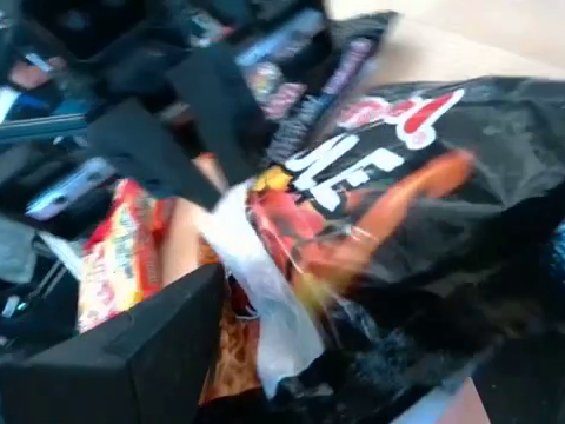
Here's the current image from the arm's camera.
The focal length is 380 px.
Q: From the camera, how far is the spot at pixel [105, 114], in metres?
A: 0.163 metres
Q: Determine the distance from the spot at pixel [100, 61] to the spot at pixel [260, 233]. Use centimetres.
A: 12.1 centimetres
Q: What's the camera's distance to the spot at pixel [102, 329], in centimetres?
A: 6.6 centimetres
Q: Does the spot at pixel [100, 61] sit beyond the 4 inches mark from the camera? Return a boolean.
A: true
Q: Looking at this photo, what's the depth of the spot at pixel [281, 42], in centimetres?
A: 19.6 centimetres
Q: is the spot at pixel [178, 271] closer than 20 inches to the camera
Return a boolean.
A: true
